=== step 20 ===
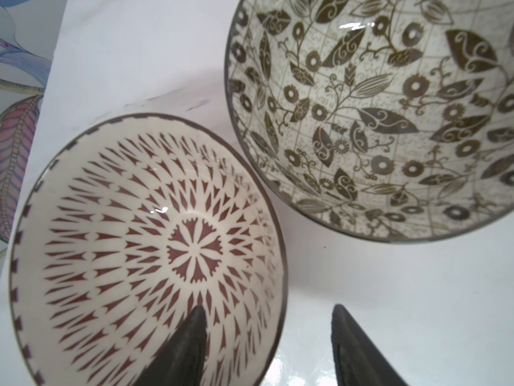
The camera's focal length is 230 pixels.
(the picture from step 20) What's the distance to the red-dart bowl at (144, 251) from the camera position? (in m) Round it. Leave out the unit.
0.13
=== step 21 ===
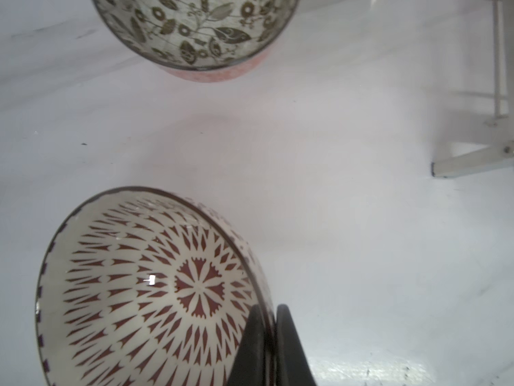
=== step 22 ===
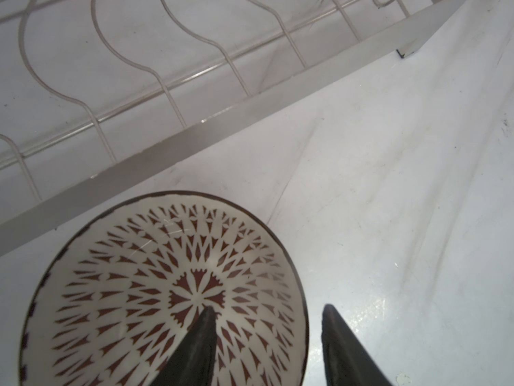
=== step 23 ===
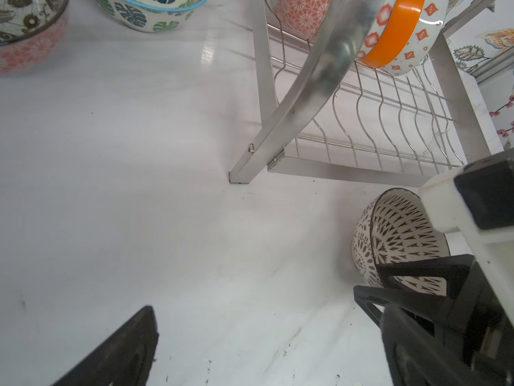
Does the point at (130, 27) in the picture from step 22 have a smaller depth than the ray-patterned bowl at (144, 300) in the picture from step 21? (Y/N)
N
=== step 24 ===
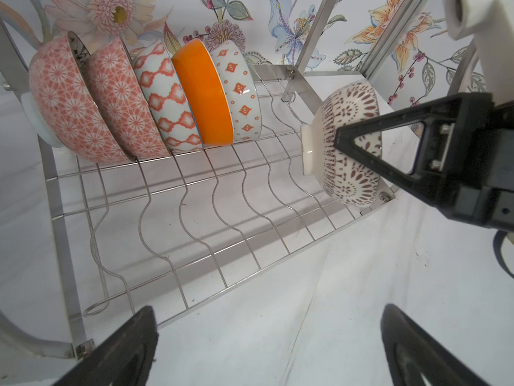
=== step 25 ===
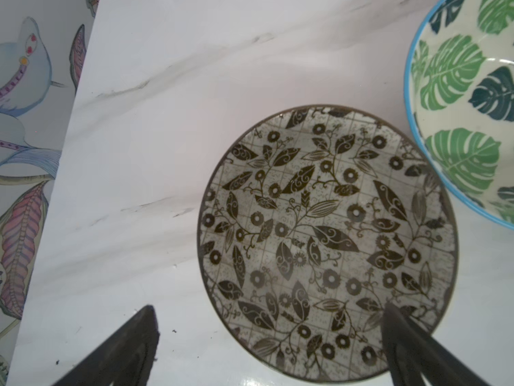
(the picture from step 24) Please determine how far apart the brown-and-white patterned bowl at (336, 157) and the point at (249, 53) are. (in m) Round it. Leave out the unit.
0.42
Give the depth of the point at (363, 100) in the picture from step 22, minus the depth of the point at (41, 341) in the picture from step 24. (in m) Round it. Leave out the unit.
0.06
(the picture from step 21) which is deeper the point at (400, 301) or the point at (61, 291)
point at (400, 301)
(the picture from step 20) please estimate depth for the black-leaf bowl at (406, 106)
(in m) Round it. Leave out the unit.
0.11
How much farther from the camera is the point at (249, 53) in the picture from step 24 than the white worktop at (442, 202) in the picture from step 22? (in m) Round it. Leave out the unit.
0.32
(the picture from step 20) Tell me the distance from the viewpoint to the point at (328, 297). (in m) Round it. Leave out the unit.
0.13
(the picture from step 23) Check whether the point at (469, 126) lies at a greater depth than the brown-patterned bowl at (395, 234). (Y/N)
Y
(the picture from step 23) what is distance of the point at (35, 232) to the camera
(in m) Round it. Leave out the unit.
0.16
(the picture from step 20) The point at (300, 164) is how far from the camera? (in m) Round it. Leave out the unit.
0.11
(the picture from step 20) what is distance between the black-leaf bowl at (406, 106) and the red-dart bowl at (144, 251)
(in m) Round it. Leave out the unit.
0.16
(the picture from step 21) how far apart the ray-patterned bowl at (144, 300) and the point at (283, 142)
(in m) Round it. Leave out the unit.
0.13
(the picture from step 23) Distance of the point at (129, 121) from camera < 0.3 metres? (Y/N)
Y
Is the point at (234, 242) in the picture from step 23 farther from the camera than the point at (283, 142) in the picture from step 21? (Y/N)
Y
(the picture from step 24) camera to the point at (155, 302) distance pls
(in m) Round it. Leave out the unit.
0.24
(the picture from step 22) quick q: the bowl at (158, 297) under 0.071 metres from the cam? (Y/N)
N
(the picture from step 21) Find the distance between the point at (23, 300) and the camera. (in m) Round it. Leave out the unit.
0.17
